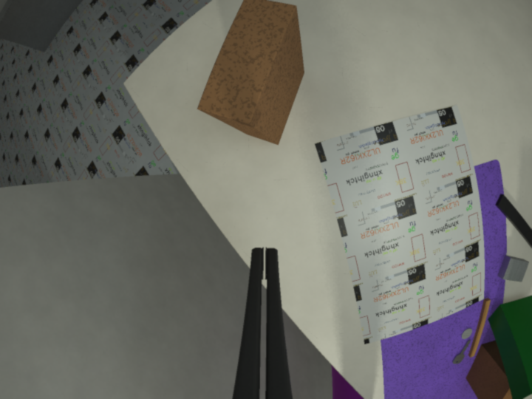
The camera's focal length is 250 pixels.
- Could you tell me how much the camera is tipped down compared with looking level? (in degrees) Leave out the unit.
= 78
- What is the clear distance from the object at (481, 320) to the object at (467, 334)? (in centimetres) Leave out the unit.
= 1.0
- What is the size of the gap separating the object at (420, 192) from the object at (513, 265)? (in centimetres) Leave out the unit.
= 2.8
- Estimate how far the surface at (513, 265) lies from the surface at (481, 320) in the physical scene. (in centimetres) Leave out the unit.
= 10.2
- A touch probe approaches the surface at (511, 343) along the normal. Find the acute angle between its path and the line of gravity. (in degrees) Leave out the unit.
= 90
